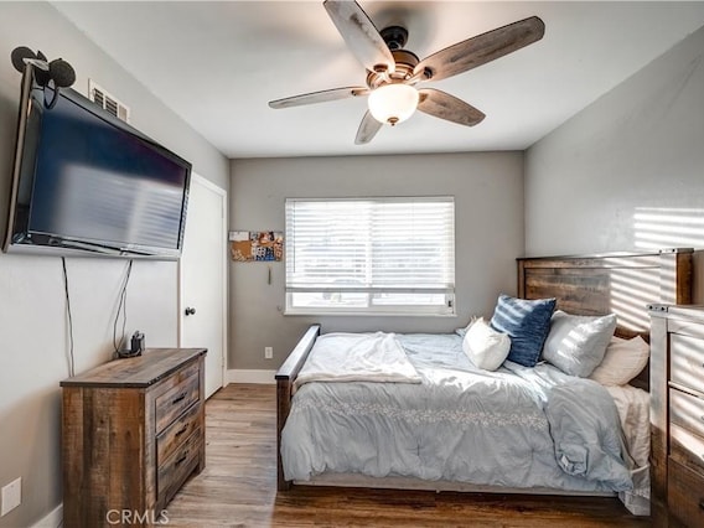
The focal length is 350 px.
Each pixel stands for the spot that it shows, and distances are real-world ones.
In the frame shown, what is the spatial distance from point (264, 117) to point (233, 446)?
2529 millimetres

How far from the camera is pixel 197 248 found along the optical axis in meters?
3.12

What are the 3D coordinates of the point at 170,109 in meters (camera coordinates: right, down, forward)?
(-1.39, -1.18, 2.63)

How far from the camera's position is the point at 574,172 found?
9.75 feet

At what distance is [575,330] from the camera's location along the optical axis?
7.62 feet

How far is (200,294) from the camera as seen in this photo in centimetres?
317

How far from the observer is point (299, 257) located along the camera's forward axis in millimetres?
3844

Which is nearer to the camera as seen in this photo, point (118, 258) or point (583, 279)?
point (118, 258)

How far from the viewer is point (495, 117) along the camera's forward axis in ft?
9.54

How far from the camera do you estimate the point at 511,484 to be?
1.97 m

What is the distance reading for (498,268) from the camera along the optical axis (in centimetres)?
379

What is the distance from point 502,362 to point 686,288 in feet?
3.45

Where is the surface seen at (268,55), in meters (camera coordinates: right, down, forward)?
(-0.48, -1.19, 1.99)

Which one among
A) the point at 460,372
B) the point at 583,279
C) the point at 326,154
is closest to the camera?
the point at 460,372

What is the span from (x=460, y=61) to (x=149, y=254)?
203 cm

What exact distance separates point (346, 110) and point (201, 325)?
7.39 ft

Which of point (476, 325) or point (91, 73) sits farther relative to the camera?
point (476, 325)

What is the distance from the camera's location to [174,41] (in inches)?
73.1

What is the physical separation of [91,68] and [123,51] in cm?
21

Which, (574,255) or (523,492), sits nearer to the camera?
(523,492)

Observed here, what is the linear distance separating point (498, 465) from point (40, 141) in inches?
104

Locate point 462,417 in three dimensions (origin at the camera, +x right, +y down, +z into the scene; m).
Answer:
(0.62, 0.86, 2.01)

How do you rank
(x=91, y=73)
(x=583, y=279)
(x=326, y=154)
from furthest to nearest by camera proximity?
(x=326, y=154) → (x=583, y=279) → (x=91, y=73)
